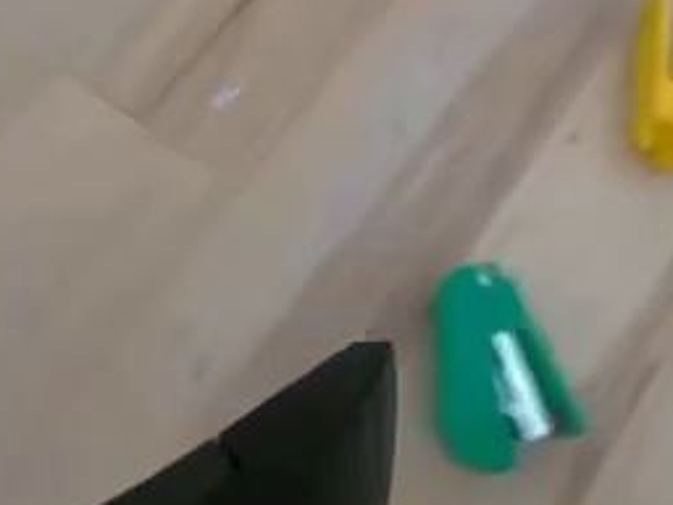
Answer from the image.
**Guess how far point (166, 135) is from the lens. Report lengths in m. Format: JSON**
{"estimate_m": 0.186}

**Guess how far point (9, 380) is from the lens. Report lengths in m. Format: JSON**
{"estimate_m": 0.176}

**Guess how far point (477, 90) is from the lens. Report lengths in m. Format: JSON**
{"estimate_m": 0.187}

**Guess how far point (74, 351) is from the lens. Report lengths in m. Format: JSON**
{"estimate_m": 0.177}

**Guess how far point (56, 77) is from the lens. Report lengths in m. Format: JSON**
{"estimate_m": 0.189}

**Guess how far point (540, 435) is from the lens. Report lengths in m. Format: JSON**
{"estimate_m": 0.172}

